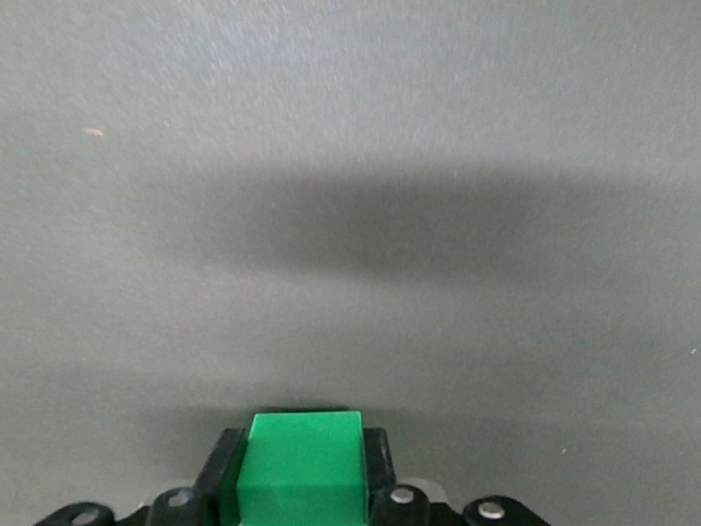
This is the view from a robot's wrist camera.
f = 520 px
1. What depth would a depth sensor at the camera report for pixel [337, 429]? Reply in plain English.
Its depth is about 151 mm.
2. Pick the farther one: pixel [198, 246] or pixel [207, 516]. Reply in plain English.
That would be pixel [198, 246].
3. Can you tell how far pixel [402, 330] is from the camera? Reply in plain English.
157 mm from the camera.
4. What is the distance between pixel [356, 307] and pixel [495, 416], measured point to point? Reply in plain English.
Around 58 mm, point to point.
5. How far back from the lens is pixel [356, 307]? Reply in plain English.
It's about 155 mm away.
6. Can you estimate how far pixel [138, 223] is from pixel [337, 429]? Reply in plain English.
The distance is about 84 mm.
